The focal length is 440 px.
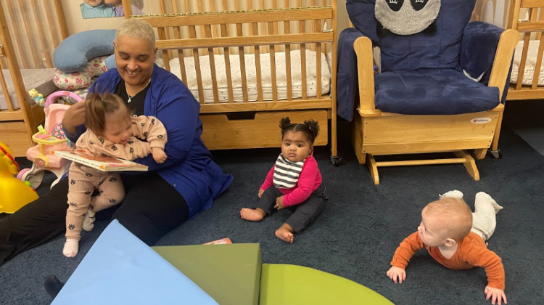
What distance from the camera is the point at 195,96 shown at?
243cm

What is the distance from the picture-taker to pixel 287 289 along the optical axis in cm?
140

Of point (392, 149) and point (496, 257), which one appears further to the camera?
point (392, 149)

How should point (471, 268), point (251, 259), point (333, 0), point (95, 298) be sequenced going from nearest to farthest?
point (95, 298)
point (251, 259)
point (471, 268)
point (333, 0)

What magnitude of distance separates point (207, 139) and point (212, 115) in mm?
146

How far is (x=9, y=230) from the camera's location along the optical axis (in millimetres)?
1825

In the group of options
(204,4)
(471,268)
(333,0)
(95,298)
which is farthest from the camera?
(204,4)

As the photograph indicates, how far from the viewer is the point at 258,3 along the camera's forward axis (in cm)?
307

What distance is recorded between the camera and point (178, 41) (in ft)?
7.34

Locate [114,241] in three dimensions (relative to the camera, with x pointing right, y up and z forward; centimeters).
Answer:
(-42, -24, 117)

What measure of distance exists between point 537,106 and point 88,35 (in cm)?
308

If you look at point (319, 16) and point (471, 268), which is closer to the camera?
point (471, 268)

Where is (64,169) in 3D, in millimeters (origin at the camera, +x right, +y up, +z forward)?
(-1103, -90, 2324)

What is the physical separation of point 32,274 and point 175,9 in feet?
6.50

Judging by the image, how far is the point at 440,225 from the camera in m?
1.45

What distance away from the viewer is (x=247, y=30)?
3197 mm

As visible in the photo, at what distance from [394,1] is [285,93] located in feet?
2.78

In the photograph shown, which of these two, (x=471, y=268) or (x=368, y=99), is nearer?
(x=471, y=268)

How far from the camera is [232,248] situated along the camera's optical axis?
1449 mm

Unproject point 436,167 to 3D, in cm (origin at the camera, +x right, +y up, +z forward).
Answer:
(91, -8, 242)

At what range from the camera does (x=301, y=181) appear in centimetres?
193

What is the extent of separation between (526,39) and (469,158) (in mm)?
694

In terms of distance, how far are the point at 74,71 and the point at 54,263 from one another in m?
1.22
